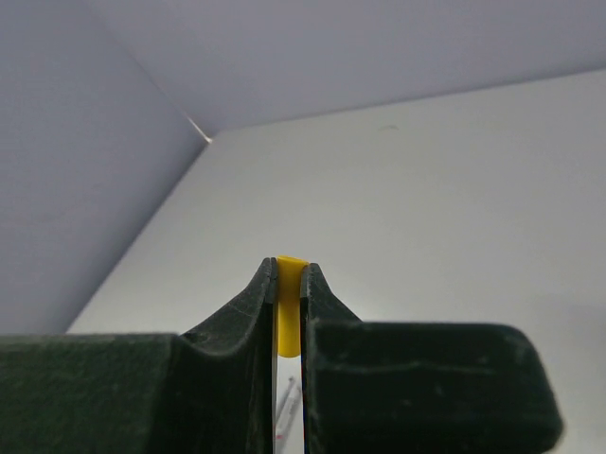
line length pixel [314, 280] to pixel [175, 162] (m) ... 0.884
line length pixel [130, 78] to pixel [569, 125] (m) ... 0.831
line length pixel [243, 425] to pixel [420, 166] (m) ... 0.500
